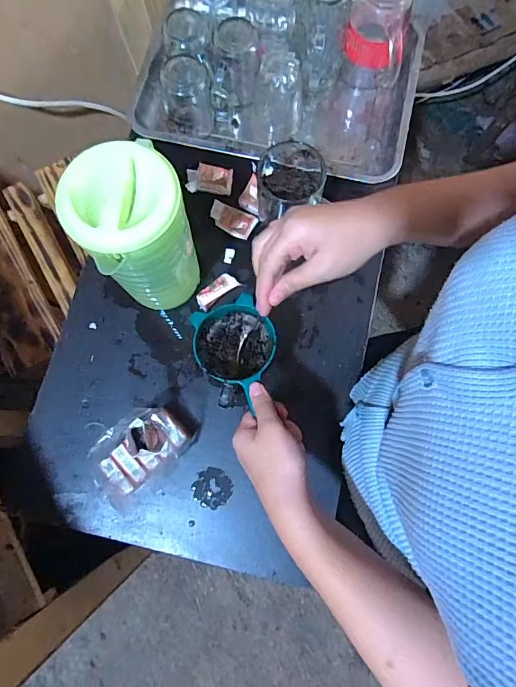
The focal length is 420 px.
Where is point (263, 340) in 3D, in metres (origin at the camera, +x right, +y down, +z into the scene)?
(0.006, -0.003, 0.461)

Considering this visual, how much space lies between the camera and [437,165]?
145.4 centimetres

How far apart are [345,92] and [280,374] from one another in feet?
1.453

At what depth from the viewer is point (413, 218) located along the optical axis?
0.338m

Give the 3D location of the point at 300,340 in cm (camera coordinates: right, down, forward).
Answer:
(5.6, -0.4, 55.3)

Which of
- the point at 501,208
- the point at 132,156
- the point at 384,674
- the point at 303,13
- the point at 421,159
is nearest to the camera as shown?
the point at 384,674

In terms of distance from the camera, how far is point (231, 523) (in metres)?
0.502

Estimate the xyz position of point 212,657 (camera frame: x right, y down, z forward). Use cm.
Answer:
(-12.2, 84.7, 111.9)

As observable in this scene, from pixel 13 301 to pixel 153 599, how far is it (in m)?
0.906

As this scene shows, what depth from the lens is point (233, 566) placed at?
48.7 centimetres

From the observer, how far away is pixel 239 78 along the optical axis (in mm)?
596

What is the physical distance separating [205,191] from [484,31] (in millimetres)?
1235

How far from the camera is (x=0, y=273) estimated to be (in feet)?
2.230

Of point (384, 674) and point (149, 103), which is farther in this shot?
point (149, 103)

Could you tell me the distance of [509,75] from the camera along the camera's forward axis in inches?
56.37

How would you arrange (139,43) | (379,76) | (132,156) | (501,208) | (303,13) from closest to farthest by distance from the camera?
(501,208) < (132,156) < (303,13) < (379,76) < (139,43)

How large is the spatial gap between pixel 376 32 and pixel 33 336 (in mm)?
685

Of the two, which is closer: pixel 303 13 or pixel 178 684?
pixel 303 13

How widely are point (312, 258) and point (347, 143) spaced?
367 mm

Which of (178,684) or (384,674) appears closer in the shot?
(384,674)

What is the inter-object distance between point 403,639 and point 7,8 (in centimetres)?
90.2

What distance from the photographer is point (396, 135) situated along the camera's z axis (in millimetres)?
590

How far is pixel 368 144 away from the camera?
2.009ft
